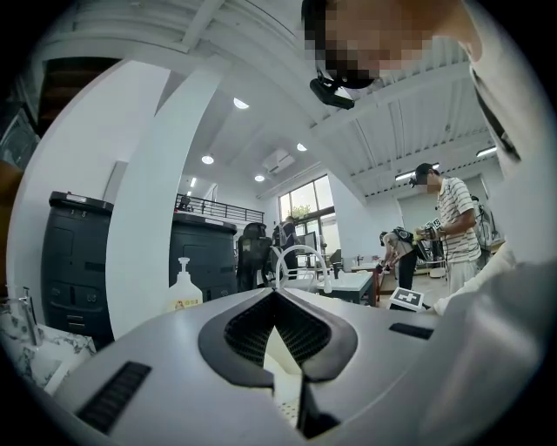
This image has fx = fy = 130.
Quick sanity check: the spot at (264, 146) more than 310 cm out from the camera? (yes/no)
yes

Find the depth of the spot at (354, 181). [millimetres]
About 3073 mm.

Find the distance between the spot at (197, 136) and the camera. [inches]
Estimated at 179.2 in.

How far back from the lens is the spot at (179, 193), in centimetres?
Looks like 534.4 cm.

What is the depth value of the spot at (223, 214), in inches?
The depth is 260.3 in.

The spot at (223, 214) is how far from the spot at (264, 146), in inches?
155.3 in

